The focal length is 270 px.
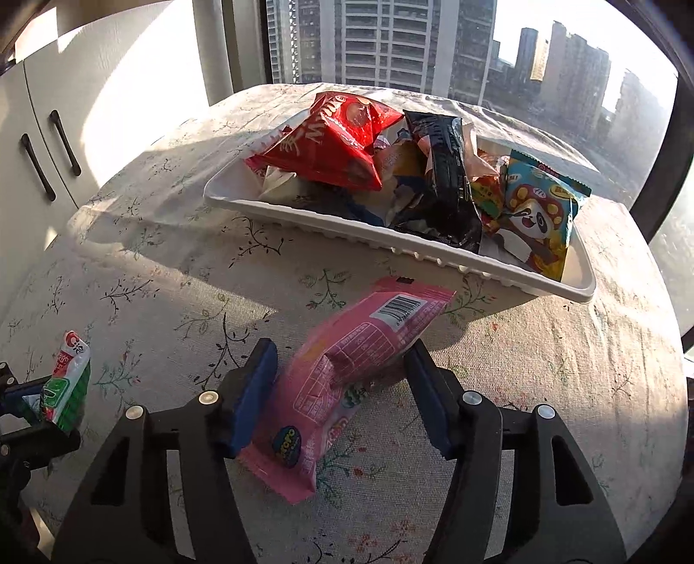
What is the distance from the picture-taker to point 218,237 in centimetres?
20.4

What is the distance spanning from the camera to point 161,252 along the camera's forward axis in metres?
0.21

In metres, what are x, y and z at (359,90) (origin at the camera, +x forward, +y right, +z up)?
(0.442, 0.042, 0.381)

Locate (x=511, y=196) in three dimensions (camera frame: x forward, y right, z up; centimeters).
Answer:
(16.8, 13.2, 6.3)

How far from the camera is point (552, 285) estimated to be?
0.12 meters

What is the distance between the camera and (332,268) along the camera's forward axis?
0.580 ft

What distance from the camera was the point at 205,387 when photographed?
0.473ft

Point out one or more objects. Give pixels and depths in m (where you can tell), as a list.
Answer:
- pink snack pack [347,373]: 0.101 m
- white tray [433,254]

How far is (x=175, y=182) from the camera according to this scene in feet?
0.88

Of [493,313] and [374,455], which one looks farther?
[493,313]

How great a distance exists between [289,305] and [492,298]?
129 mm

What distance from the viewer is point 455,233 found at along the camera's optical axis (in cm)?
16.4

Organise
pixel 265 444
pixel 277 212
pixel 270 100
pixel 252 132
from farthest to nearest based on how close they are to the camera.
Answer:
pixel 270 100 > pixel 252 132 > pixel 277 212 > pixel 265 444

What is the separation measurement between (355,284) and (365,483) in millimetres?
116

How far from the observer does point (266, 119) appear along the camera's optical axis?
36.1 centimetres

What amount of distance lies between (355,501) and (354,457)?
2.3 cm

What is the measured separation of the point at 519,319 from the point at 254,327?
0.553 feet

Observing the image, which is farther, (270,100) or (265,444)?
(270,100)
